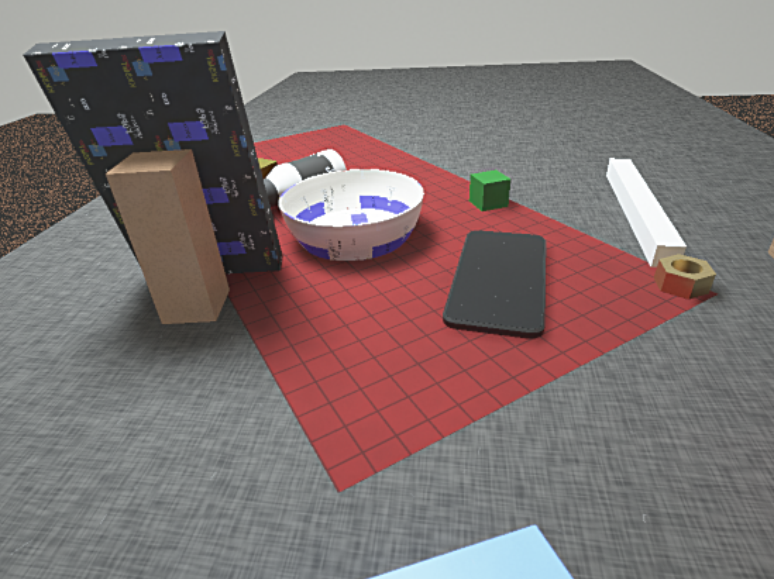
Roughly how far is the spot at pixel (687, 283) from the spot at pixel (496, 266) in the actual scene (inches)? 5.2 inches.
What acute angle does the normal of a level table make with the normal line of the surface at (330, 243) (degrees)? 72°.
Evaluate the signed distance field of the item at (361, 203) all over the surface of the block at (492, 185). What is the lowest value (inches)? 2.7 inches.
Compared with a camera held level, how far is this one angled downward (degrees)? 33°.
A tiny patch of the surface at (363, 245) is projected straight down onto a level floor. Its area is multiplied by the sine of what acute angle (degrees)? 21°.
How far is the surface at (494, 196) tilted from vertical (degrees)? 0°.
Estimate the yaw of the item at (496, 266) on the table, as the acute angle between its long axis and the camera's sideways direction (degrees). 74°.
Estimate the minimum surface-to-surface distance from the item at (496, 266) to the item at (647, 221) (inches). 3.1 inches.
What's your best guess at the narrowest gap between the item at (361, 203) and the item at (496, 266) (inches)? 1.8 inches.
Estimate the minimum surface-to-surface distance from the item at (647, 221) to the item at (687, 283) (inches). 0.3 inches.
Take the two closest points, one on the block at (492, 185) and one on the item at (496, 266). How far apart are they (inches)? 2.2 inches.
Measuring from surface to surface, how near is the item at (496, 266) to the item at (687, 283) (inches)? 3.1 inches.
